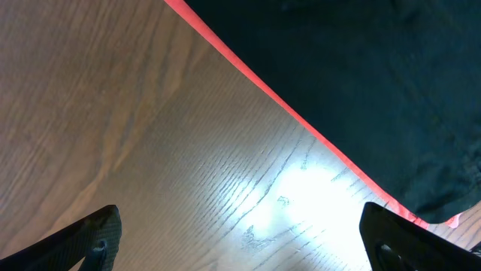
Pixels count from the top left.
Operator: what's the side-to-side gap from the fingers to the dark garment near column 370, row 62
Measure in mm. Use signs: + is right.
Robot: +141
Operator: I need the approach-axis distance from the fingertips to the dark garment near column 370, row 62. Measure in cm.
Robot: 19.9
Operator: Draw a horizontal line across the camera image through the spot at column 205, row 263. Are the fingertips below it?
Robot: no
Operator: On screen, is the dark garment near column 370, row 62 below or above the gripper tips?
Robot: above
